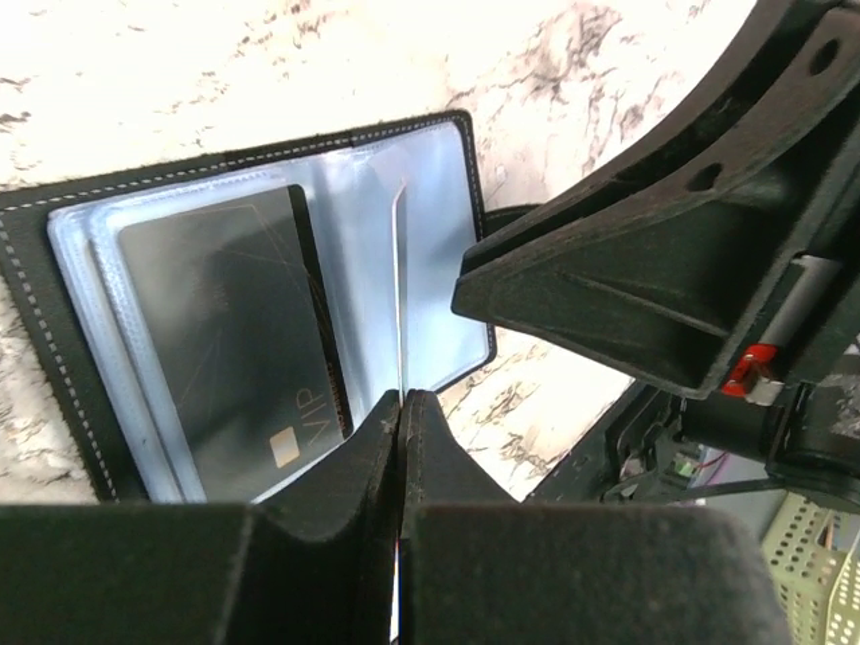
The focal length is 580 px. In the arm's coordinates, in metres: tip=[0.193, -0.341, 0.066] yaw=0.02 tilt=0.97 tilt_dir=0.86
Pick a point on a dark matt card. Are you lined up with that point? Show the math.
Dark matt card: at (227, 336)
Spot straight below the gripper: (307, 367)
Error right in the picture ~ -0.026 m
Error up in the picture ~ 0.014 m
Picture right, in the arm's axes = (cos(yaw), sin(yaw)) = (cos(0.02), sin(0.02)) = (1.000, 0.020)
Picture up, in the arm's axes = (-sin(yaw), cos(yaw)) = (-0.020, 1.000)
Move = error right * picture right + error up * picture up = -0.026 * (1.000, 0.020) + 0.014 * (-0.020, 1.000) = (-0.026, 0.013) m
Target = tip + move = (0.193, -0.341) + (-0.026, 0.013) = (0.167, -0.328) m
Distance to move = sqrt((-0.026)**2 + 0.013**2) = 0.029 m
Lined up (within 0.02 m)? 0.029 >= 0.02, so no
